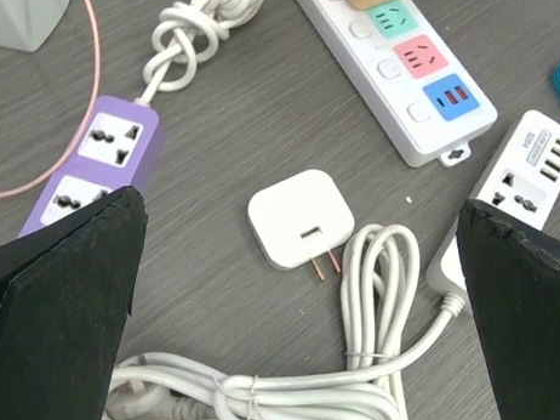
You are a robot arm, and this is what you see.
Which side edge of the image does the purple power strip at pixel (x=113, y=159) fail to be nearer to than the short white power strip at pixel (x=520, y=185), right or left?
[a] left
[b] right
[b]
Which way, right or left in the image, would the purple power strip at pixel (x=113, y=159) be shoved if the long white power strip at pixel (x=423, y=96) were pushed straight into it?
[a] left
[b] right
[a]
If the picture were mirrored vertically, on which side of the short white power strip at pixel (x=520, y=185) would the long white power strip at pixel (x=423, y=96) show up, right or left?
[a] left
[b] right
[a]
